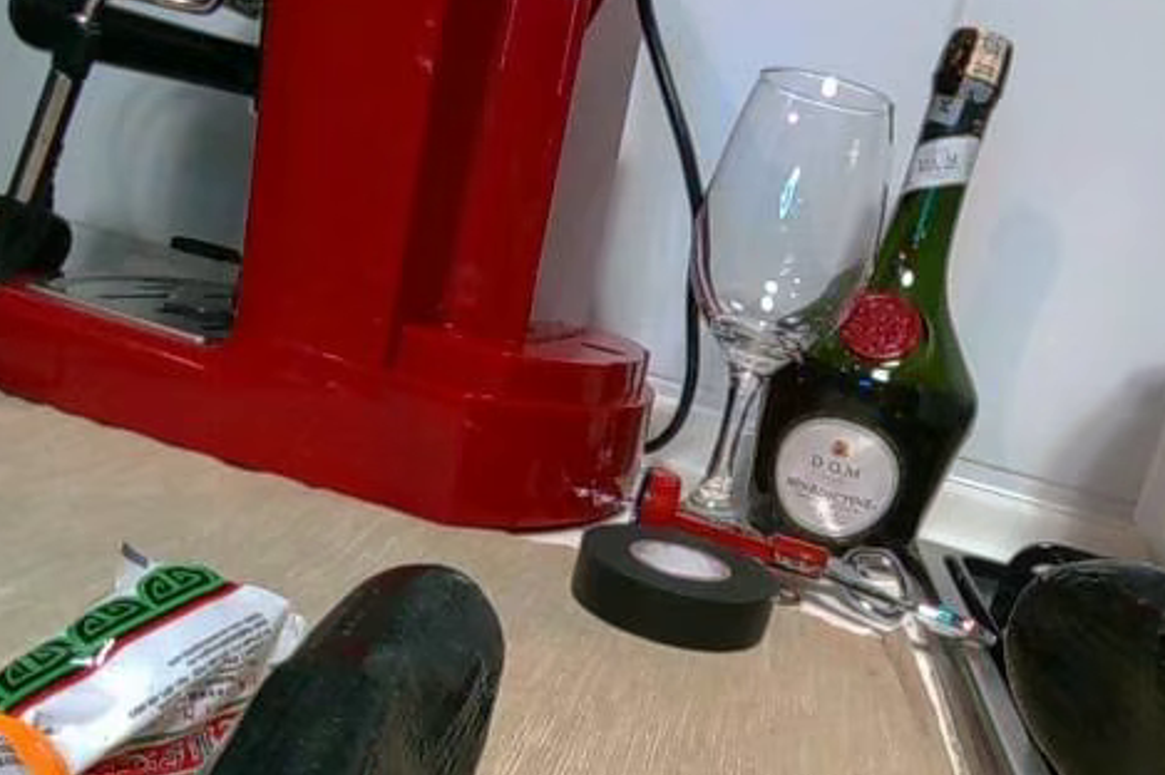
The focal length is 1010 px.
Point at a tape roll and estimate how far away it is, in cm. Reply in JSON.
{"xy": [661, 584], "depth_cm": 32.9}
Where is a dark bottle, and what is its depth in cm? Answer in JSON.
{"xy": [865, 426], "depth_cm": 45.2}
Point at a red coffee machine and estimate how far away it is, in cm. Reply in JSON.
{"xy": [368, 361], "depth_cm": 37.4}
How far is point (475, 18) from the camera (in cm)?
36.0
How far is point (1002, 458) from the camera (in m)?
0.57
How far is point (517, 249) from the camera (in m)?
0.40
